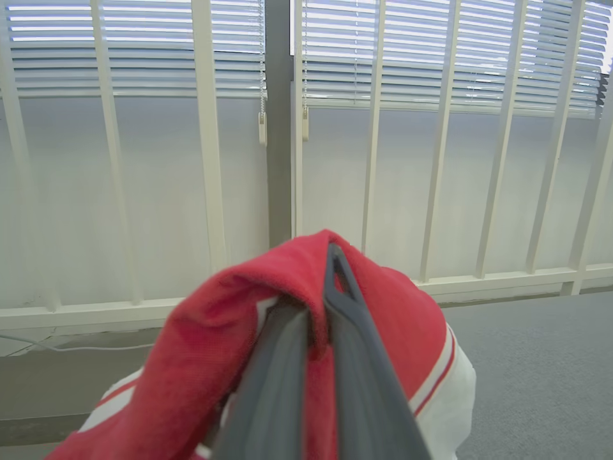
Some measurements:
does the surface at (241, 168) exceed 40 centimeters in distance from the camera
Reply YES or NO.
YES.
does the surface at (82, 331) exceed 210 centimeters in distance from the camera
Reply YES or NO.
NO.
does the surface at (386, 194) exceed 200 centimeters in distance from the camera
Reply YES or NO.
NO.
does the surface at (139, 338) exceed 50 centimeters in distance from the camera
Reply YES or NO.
YES.
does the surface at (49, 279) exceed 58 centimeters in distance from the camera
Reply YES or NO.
YES.
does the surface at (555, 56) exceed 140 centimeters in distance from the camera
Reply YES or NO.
NO.
